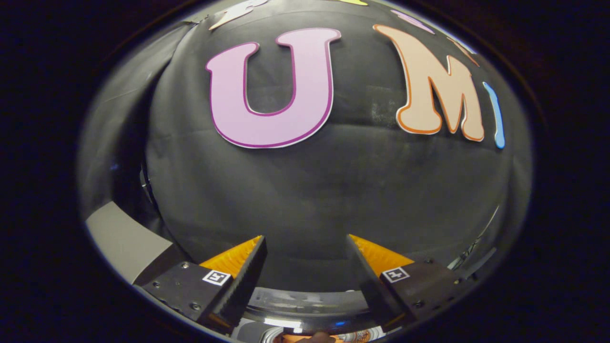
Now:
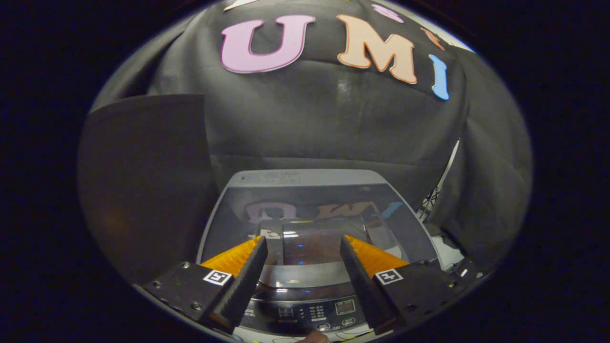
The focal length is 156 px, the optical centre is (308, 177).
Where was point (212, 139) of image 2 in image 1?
hidden
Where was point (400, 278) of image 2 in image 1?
on the gripper
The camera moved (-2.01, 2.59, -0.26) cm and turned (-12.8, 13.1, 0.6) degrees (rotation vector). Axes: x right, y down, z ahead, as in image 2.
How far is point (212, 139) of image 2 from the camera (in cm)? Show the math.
Match in image 1: hidden, so can't triangulate
Estimated depth ≈ 43.6 cm
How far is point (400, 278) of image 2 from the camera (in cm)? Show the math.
Match in image 1: it moves with the camera, so can't triangulate
Estimated depth ≈ 5.8 cm
